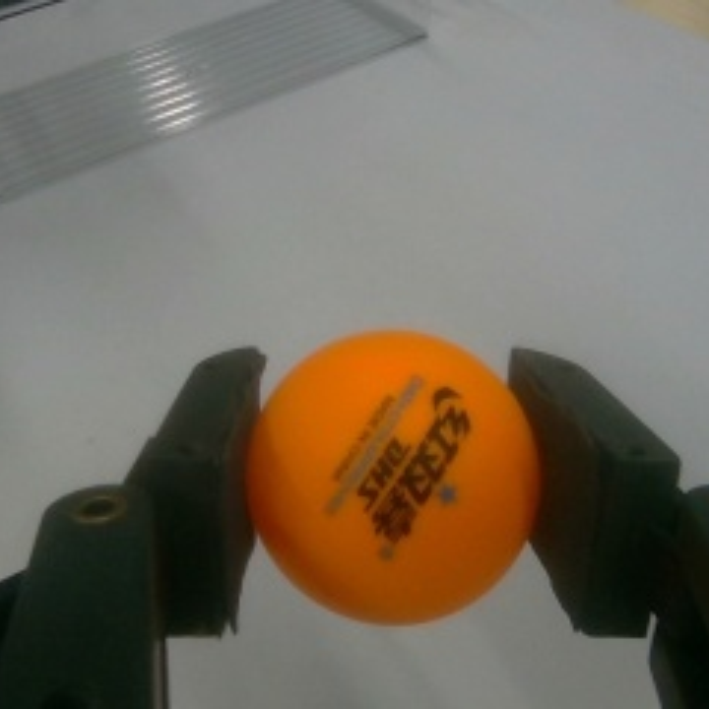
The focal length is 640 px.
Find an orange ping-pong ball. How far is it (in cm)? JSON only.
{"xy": [391, 471], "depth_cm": 7.5}
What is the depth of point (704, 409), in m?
0.200
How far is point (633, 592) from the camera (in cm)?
7.2
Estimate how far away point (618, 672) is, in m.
0.156
